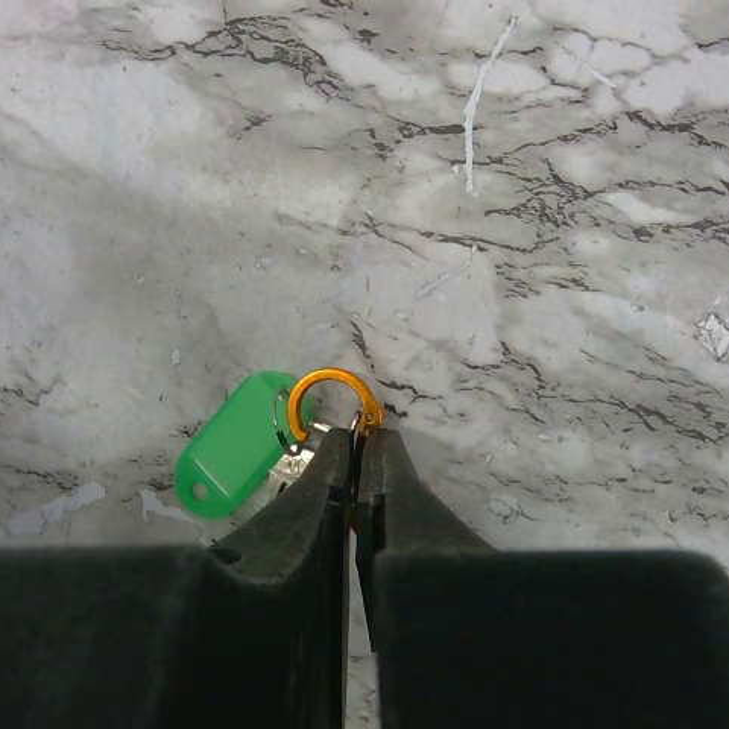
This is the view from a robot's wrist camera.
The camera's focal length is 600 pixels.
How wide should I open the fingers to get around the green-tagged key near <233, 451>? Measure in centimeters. 2.1 cm
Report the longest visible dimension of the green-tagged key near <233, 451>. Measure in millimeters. 48 mm
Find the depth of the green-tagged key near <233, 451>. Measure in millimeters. 162 mm
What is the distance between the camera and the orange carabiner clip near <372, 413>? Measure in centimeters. 15.5 cm
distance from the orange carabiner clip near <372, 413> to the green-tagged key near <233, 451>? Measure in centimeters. 4.0 cm
